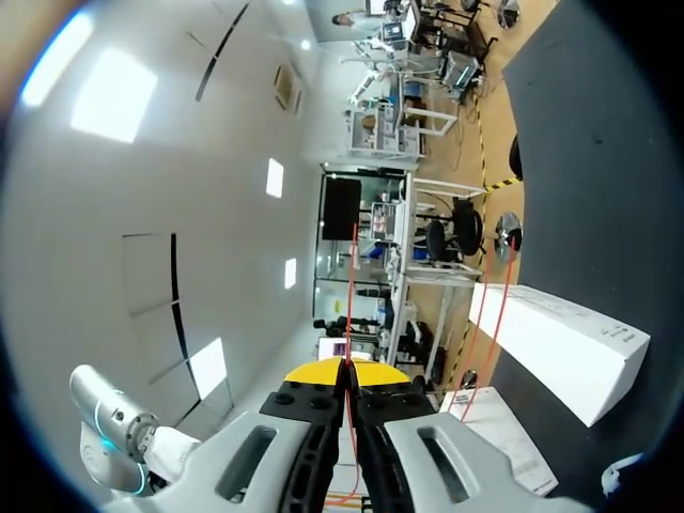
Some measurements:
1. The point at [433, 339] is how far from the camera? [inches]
Estimated at 110.2 inches.
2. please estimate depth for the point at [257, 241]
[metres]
It's roughly 3.147 metres from the lens.
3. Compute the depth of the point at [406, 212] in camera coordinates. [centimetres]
About 175.1 centimetres from the camera.
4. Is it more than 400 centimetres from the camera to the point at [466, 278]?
No
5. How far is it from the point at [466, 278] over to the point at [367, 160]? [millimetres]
It's about 3535 millimetres.
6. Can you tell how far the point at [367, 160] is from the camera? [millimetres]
The depth is 4492 millimetres.
